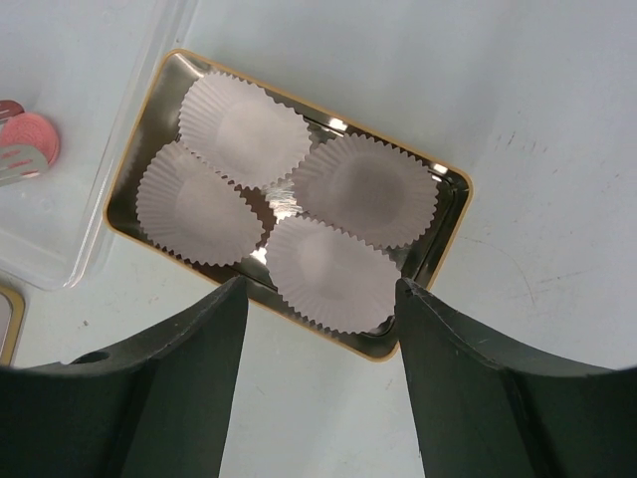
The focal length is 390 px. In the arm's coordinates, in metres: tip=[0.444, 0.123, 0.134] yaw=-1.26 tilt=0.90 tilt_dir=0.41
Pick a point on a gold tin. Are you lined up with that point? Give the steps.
Gold tin: pixel (450, 234)
Going straight down, the gripper lands at: (340, 269)
Gap right in the picture ≈ 0.063 m
Gap up in the picture ≈ 0.021 m
Picture right, in the arm's axes = (cos(yaw), sin(yaw)) = (cos(-1.26), sin(-1.26)) = (0.306, -0.952)
Picture up, in the arm's axes = (-sin(yaw), cos(yaw)) = (0.952, 0.306)
Move = gap right × picture right + gap up × picture up = 0.063 × (0.306, -0.952) + 0.021 × (0.952, 0.306) = (0.039, -0.054) m
Goal = tip + move = (0.444, 0.123) + (0.039, -0.054) = (0.483, 0.069) m
Distance to move = √(0.039² + (-0.054)²) = 0.067 m
Lined up (within 0.02 m)? 0.067 ≥ 0.02, so no
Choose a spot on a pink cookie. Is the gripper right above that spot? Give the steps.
Pink cookie: pixel (35, 134)
Going straight down, the gripper lands at: (340, 269)
Gap right in the picture ≈ -0.218 m
Gap up in the picture ≈ 0.093 m
Picture right, in the arm's axes = (cos(yaw), sin(yaw)) = (cos(-1.26), sin(-1.26)) = (0.306, -0.952)
Picture up, in the arm's axes = (-sin(yaw), cos(yaw)) = (0.952, 0.306)
Move = gap right × picture right + gap up × picture up = -0.218 × (0.306, -0.952) + 0.093 × (0.952, 0.306) = (0.022, 0.236) m
Goal = tip + move = (0.444, 0.123) + (0.022, 0.236) = (0.466, 0.359) m
Distance to move = √(0.022² + 0.236²) = 0.237 m
Lined up (within 0.02 m)? 0.237 ≥ 0.02, so no
